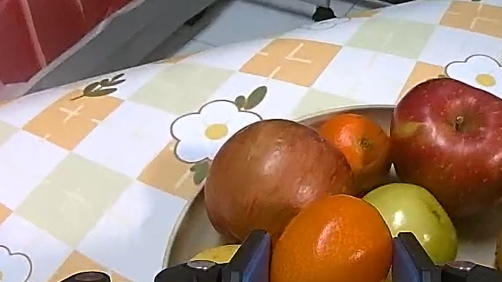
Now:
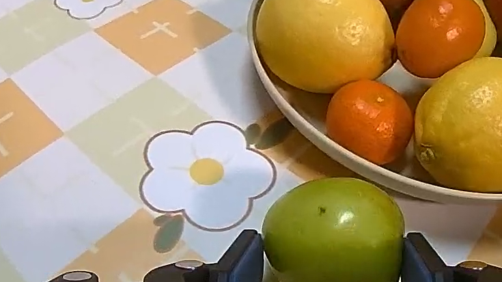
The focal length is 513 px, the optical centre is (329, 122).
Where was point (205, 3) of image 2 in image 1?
[116, 257]
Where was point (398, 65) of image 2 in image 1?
out of view
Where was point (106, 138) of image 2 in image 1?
out of view
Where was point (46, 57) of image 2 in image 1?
out of view
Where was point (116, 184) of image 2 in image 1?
out of view
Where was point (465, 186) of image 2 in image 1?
out of view
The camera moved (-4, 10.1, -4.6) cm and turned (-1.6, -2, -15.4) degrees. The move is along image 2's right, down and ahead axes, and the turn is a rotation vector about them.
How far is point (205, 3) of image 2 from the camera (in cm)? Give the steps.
Match in image 1: (116, 257)
Lens distortion: too large to triangulate
Depth ≈ 28.9 cm
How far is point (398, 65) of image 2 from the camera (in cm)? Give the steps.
Match in image 1: out of view, so can't triangulate
Depth ≈ 26.8 cm
